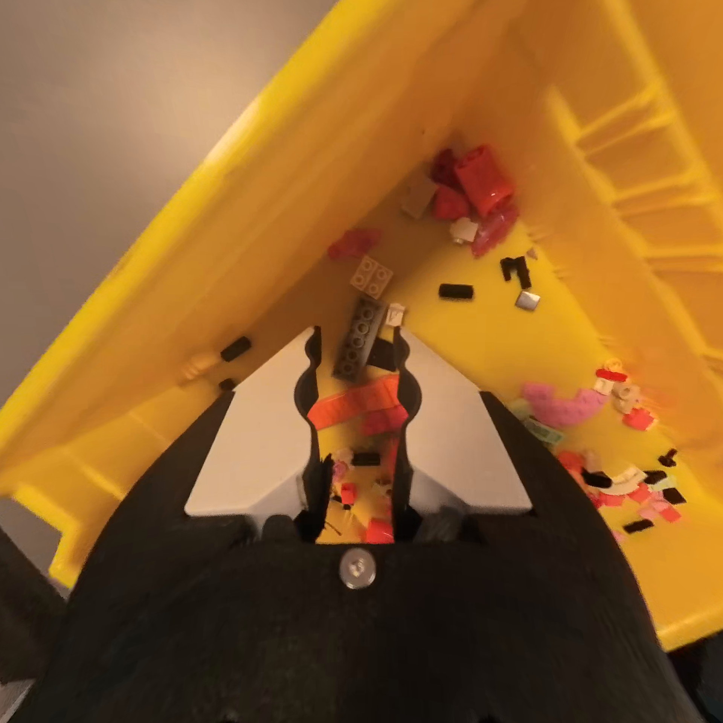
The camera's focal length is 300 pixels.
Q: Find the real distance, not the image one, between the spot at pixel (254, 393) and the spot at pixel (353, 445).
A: about 109 millimeters
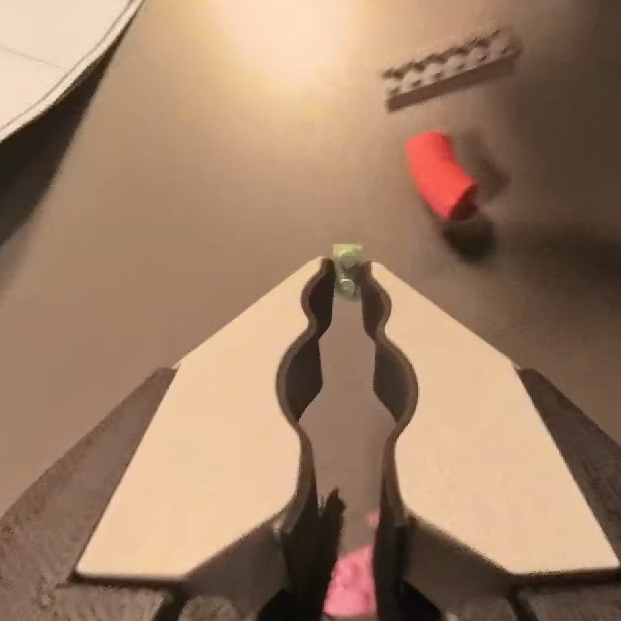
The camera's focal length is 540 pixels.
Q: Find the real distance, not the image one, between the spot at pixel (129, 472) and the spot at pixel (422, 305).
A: about 65 millimeters
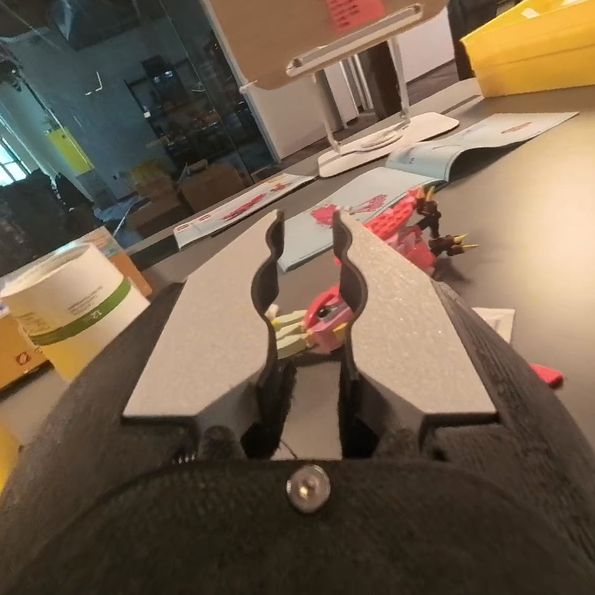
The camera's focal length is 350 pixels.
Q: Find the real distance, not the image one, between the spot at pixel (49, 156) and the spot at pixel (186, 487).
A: about 6187 millimeters
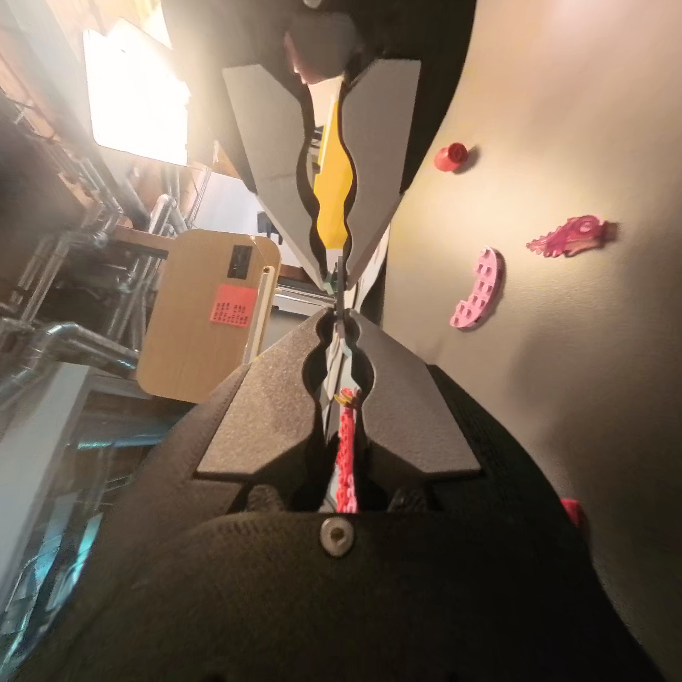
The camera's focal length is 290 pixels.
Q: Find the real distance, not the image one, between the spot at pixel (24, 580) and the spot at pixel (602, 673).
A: about 4372 millimeters
